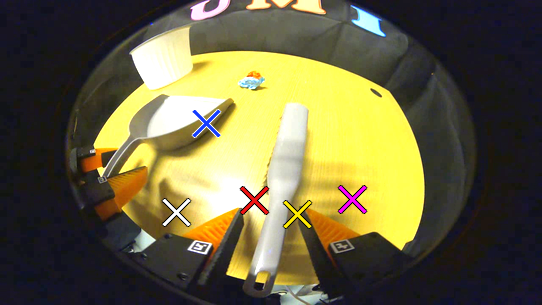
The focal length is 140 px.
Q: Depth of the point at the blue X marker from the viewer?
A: 19.5 centimetres
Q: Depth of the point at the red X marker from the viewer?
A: 17.2 centimetres
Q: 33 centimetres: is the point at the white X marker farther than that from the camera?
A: Nope
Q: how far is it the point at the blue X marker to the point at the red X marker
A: 14.9 centimetres
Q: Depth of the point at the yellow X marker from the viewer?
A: 16.5 centimetres
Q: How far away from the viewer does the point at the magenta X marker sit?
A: 17.7 centimetres
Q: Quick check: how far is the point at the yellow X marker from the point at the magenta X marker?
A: 9.2 centimetres
